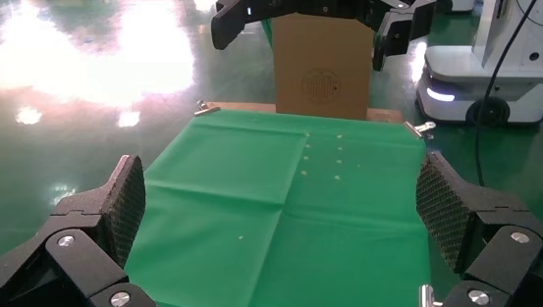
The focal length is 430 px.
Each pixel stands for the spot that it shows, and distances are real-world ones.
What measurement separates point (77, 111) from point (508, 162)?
2341 mm

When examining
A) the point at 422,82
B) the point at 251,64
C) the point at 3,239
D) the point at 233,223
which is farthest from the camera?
the point at 251,64

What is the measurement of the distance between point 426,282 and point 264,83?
2334 millimetres

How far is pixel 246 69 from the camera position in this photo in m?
3.090

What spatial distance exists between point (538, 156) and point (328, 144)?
1.444m

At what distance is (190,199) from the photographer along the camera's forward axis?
0.845 metres

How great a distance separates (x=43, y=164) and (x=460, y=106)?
2.130m

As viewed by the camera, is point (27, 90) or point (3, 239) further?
point (27, 90)

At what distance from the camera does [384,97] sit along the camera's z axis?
8.422 ft

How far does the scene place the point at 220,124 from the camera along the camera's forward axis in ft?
3.572

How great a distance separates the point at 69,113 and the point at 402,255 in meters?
2.339

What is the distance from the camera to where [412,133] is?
1.070 metres

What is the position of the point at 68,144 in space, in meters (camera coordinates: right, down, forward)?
(-1.105, -0.048, 2.265)

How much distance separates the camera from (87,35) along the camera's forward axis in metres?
3.576

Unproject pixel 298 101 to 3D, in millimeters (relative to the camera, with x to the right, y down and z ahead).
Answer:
(115, -223, 1833)

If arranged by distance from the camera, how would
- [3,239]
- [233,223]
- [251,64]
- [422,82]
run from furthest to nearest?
1. [251,64]
2. [422,82]
3. [3,239]
4. [233,223]

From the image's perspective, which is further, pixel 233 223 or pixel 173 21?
pixel 173 21

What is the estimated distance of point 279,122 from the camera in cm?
110.7

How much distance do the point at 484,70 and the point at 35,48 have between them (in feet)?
10.599

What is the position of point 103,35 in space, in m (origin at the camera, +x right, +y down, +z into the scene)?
(-1.444, -1.014, 3.580)

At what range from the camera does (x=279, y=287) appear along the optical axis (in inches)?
26.95

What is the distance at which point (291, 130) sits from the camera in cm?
106.9

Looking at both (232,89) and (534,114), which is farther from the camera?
(232,89)
